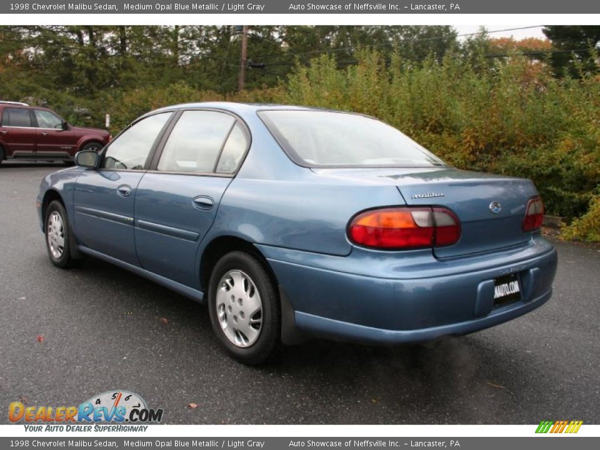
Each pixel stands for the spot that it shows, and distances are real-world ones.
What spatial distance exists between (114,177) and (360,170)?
2246mm

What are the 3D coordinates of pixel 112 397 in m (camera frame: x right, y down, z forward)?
(-0.98, 0.90, 2.77)

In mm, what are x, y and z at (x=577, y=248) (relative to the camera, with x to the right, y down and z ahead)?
(3669, 310, 7047)

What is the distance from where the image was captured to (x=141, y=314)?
4.01 m

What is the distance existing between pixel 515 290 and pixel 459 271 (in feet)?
1.60

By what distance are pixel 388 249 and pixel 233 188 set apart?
1.10 m

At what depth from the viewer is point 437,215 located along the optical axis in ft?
8.52

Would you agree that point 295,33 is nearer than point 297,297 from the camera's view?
No

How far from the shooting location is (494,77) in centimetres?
953

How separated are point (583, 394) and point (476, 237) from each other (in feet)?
3.55

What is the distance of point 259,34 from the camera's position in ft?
129

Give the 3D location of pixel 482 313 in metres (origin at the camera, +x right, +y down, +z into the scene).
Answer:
(0.91, 0.44, 2.65)

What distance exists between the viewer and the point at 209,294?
11.0 feet

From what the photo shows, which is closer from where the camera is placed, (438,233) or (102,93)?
(438,233)

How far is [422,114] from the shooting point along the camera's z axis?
10047 mm

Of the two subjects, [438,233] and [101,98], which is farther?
[101,98]

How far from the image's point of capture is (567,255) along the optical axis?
6.63 m

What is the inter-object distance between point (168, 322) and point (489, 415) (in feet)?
7.43

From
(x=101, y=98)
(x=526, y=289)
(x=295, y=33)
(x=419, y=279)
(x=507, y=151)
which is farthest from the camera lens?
(x=295, y=33)

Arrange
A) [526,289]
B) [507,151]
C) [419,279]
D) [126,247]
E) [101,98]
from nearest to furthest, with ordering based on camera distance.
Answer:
[419,279]
[526,289]
[126,247]
[507,151]
[101,98]

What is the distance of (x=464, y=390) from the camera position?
2932 mm

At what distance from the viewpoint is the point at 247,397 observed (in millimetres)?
2791

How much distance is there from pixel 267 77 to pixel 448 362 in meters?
37.4
